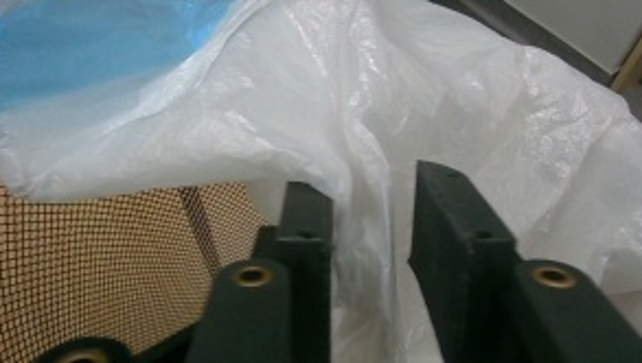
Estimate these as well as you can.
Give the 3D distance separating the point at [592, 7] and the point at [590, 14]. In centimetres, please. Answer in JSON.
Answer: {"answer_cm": 2.0}
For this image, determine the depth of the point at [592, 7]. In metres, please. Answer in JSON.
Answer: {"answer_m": 1.366}
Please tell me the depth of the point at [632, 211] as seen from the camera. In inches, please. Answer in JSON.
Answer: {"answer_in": 5.4}
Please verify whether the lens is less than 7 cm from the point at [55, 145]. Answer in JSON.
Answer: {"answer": false}
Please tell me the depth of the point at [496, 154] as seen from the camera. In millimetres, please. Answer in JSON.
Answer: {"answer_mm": 149}
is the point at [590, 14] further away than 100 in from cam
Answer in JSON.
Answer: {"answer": false}
